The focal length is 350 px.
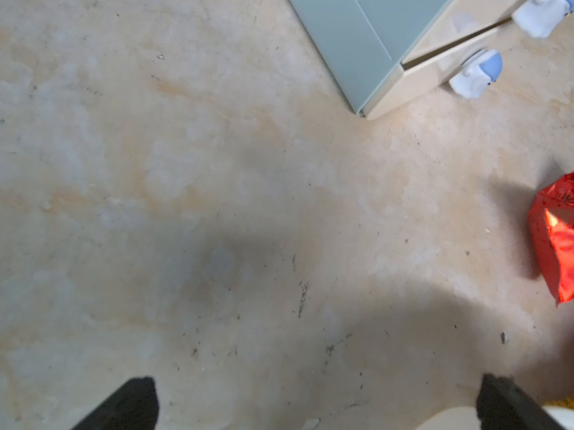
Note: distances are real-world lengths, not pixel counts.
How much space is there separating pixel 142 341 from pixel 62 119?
10.4 cm

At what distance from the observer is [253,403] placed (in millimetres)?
166

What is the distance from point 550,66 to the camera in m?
0.27

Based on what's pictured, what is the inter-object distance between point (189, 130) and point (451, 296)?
6.68 inches

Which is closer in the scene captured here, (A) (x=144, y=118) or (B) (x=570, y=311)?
(A) (x=144, y=118)

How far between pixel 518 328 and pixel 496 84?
16.6 cm

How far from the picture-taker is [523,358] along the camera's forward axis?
0.658 ft

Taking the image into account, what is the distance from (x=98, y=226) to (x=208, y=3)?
0.13 meters

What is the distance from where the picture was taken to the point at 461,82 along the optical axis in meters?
0.21

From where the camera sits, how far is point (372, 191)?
0.20m

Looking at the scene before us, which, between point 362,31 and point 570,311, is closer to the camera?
point 362,31

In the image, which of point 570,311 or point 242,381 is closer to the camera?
point 242,381

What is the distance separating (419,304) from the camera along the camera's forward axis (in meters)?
0.19

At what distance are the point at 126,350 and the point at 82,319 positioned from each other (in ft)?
0.07

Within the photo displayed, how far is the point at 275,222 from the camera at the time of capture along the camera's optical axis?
187mm

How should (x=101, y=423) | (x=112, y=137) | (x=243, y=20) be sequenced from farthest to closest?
(x=243, y=20)
(x=112, y=137)
(x=101, y=423)

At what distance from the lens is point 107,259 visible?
0.17 metres

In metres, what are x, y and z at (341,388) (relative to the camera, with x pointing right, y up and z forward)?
(0.027, -0.079, 0.175)

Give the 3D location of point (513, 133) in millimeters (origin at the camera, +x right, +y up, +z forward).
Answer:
(169, 57, 242)

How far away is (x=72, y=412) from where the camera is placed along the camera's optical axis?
0.15 m

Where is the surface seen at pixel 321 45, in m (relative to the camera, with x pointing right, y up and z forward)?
(0.021, 0.096, 0.207)

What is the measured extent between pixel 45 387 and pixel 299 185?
5.22 inches

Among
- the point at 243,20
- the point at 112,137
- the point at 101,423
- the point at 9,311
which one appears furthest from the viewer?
the point at 243,20
